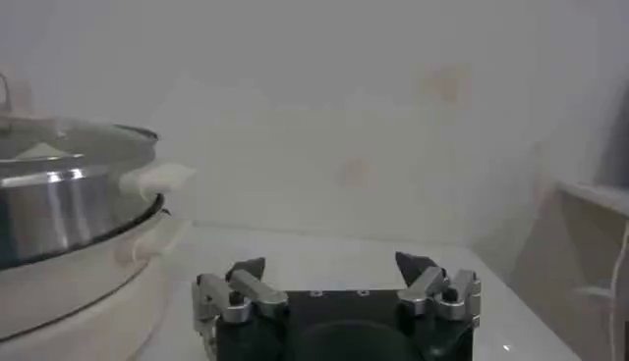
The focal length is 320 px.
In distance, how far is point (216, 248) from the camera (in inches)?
22.66

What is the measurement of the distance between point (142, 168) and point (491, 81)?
57.4 centimetres

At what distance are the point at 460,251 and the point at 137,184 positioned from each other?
0.584 metres

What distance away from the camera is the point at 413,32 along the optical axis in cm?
54.9

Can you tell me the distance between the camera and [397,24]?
1.793ft

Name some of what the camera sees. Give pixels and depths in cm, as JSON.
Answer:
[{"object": "steamer", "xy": [68, 207], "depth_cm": 23.2}]

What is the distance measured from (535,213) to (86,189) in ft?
2.406

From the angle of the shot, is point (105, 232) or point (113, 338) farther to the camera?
point (113, 338)

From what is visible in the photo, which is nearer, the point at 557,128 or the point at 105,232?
the point at 105,232

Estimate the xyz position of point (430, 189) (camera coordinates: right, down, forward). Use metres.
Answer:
(0.223, 0.009, 0.627)

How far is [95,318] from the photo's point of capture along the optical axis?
26.9cm

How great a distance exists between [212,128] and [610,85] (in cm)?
73.0

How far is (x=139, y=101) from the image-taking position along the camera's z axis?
59.7cm

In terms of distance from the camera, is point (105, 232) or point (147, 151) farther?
point (147, 151)

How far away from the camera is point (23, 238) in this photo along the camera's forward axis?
0.214 meters

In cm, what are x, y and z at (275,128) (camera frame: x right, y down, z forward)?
(-7.7, -10.7, 60.1)

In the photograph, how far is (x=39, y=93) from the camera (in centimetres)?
59.8

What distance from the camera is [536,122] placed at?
58.8 cm
